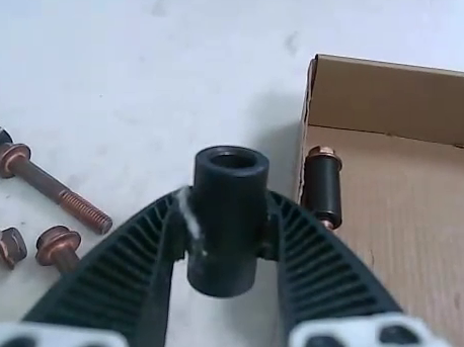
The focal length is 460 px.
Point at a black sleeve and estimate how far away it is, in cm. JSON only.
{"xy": [228, 173], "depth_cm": 11.3}
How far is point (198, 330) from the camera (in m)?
0.227
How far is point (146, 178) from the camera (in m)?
0.293
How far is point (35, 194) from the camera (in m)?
0.274
